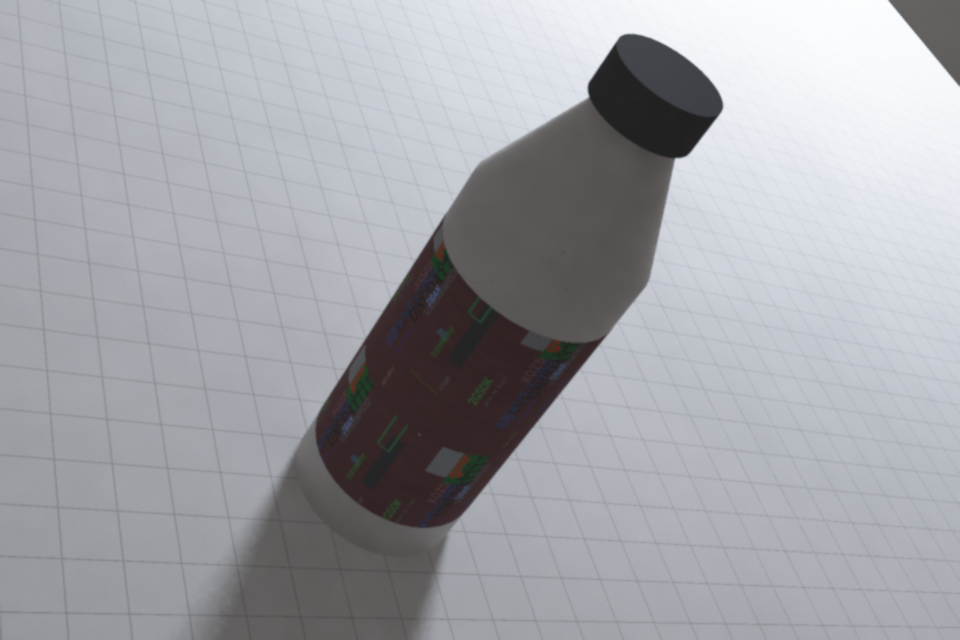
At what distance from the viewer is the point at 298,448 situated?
15.10 inches

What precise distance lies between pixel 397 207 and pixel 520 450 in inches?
4.75

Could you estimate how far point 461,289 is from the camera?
317mm

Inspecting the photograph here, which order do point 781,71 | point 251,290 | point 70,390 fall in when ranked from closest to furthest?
1. point 70,390
2. point 251,290
3. point 781,71

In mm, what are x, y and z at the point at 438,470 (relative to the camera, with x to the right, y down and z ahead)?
(-11, 41, 348)

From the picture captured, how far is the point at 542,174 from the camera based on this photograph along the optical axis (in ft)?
0.99

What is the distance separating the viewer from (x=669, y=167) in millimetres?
305

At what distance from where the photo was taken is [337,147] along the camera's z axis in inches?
20.08

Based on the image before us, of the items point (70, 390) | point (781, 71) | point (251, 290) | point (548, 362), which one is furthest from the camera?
point (781, 71)

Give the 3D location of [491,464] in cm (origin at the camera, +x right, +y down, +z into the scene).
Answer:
(0.3, 4.0, 35.4)

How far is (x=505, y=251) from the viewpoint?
0.31 m

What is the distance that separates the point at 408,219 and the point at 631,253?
0.664 ft

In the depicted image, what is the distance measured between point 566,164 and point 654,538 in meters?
0.18

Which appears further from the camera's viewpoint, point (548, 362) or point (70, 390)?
point (70, 390)

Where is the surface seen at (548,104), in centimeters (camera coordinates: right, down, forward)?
(3.4, -10.7, 63.0)

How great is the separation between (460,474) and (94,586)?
100 mm

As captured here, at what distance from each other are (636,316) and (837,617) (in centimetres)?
14.7

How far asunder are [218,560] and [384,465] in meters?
0.05

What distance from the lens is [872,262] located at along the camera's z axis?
0.69 meters

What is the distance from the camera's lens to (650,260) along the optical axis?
1.048 feet

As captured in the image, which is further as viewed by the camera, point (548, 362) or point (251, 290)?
point (251, 290)

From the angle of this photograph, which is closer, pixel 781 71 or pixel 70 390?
pixel 70 390

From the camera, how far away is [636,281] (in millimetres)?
316
